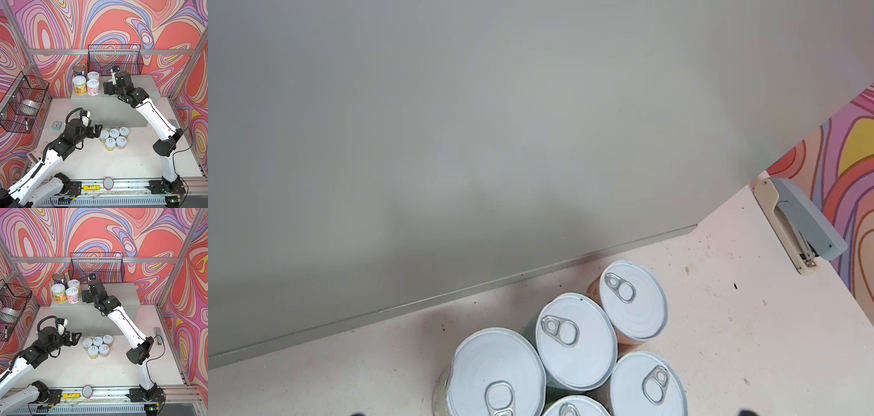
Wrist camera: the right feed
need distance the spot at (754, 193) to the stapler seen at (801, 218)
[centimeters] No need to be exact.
8
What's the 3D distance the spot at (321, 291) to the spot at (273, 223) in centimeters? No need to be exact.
8
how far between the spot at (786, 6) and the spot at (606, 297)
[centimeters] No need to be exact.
24
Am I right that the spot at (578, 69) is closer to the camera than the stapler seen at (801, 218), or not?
Yes
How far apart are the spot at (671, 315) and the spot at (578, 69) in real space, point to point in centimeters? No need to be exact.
35
